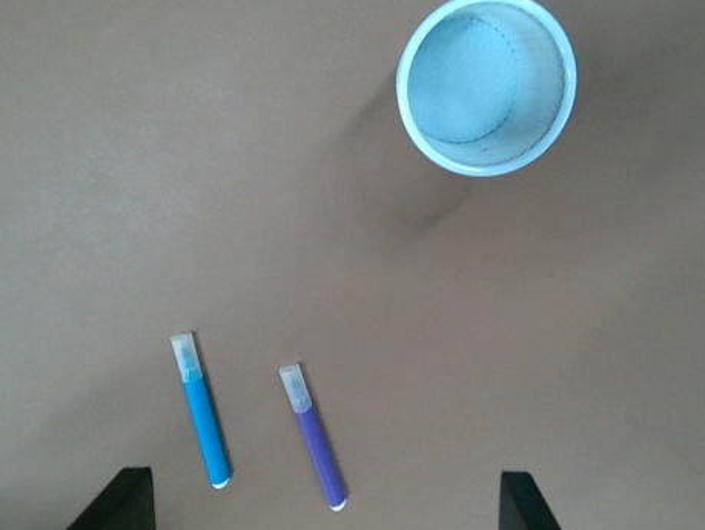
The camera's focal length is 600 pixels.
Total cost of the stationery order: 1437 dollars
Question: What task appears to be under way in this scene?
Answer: The gripper appears to be preparing to pick up the markers, possibly to place them in the round container.

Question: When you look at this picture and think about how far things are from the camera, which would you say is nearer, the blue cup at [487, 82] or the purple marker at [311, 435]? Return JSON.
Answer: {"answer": "blue cup"}

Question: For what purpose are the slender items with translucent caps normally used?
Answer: Writing, drawing or colouring

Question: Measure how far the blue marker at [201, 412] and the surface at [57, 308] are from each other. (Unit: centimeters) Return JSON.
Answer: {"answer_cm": 13.1}

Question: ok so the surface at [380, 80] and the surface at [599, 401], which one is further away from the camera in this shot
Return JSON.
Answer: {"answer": "surface at [599, 401]"}

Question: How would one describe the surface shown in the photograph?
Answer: It is a plain, smooth, greyish-brown surface.

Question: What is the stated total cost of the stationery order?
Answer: The stated total cost of the stationery order is 1437 dollars.

